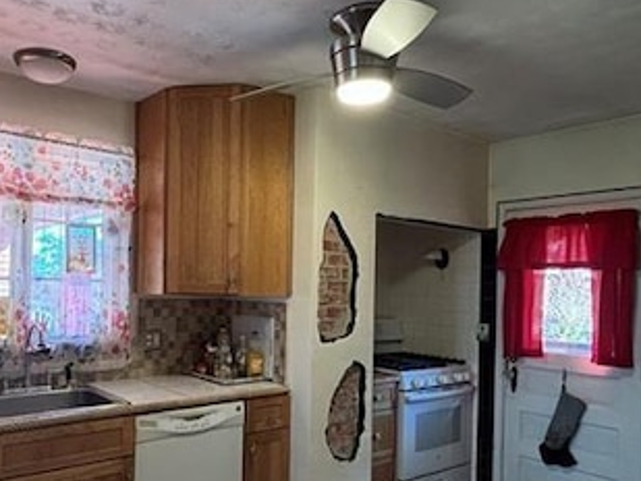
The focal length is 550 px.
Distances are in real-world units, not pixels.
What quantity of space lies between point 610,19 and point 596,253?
63.0 inches

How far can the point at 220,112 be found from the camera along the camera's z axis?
2.79 metres

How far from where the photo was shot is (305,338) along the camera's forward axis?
9.45 ft

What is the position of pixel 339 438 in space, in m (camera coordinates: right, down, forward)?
(0.08, 1.08, 2.99)

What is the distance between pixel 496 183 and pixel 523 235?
44 cm

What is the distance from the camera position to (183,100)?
2.77 metres

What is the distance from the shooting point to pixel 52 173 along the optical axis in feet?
8.40

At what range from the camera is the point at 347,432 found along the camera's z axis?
3.03 meters

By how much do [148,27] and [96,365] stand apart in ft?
5.48

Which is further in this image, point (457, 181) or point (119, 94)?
point (457, 181)

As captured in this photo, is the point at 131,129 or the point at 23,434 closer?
the point at 23,434

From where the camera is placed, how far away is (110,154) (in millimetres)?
2790

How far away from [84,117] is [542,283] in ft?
9.66

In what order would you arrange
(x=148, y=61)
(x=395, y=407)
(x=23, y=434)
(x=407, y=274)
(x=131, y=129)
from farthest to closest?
1. (x=407, y=274)
2. (x=395, y=407)
3. (x=131, y=129)
4. (x=148, y=61)
5. (x=23, y=434)

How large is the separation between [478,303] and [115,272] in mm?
2514

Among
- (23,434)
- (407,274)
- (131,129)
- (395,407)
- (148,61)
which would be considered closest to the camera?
(23,434)

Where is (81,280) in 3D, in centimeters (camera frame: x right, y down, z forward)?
(-124, 21, 266)

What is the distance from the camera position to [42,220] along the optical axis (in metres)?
2.54

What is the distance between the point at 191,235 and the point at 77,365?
903mm

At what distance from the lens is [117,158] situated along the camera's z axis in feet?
9.23

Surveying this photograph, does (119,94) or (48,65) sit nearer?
(48,65)

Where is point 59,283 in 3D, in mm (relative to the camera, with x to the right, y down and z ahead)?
(-1324, 215, 2577)

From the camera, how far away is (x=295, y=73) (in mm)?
2711
